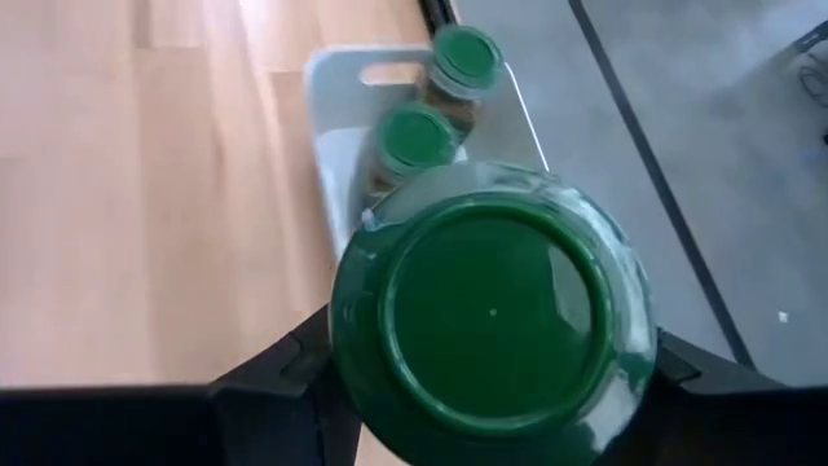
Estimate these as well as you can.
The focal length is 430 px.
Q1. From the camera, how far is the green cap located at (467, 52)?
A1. 0.248 m.

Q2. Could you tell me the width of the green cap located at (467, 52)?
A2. 0.044 m.

